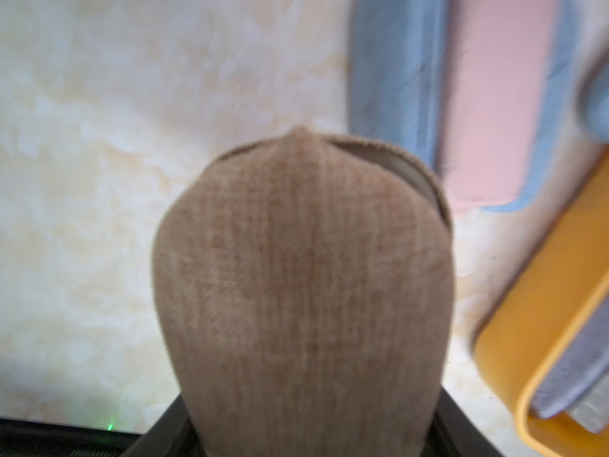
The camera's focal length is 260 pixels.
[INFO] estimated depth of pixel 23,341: 203 millimeters
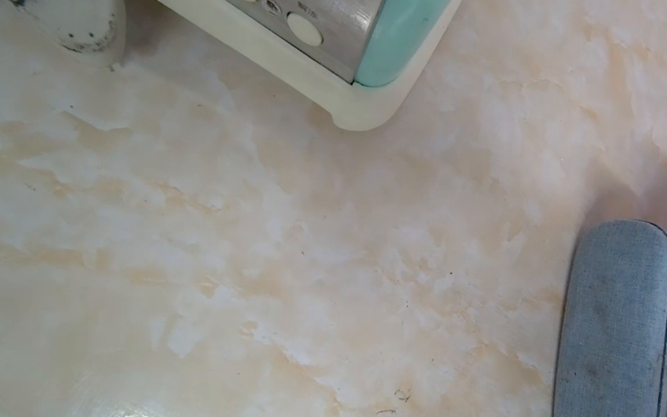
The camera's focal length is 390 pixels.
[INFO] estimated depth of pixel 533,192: 236 millimeters
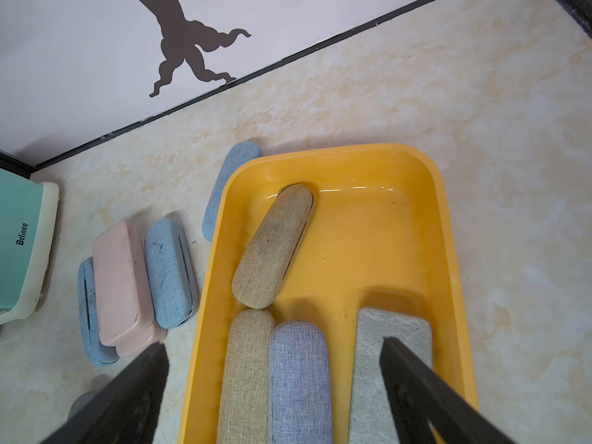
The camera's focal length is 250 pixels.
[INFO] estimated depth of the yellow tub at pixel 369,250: 322 millimeters
